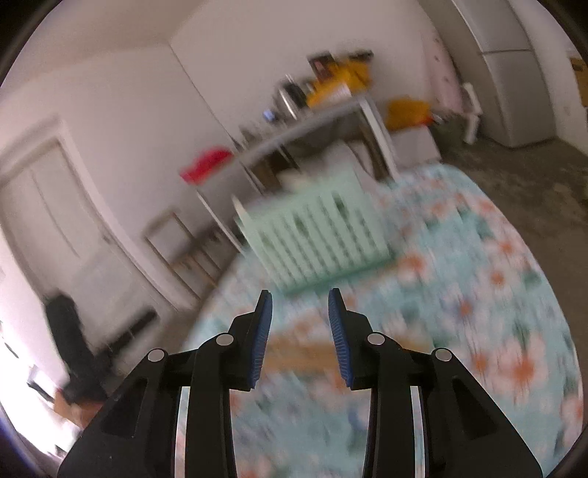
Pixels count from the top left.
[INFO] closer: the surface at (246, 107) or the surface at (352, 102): The surface at (352, 102).
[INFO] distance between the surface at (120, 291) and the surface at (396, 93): 2.82 m.
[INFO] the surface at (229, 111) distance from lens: 2.10 m.
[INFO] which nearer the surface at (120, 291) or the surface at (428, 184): The surface at (428, 184).
